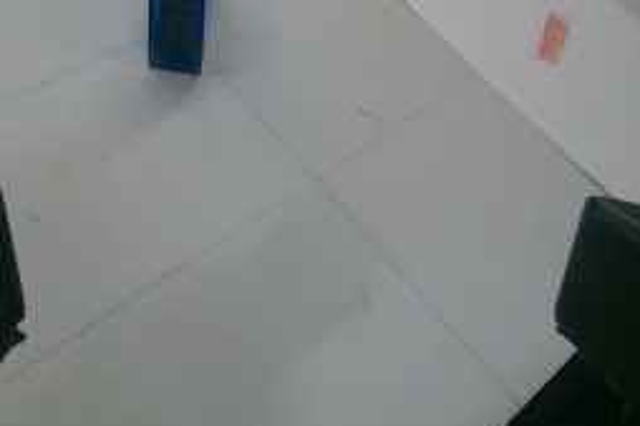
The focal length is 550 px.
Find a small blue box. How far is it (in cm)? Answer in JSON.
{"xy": [182, 3], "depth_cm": 19.3}
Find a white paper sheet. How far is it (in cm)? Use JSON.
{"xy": [623, 104], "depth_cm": 25.1}
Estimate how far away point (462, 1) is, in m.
0.264
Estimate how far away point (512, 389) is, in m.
0.185
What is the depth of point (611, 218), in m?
0.077
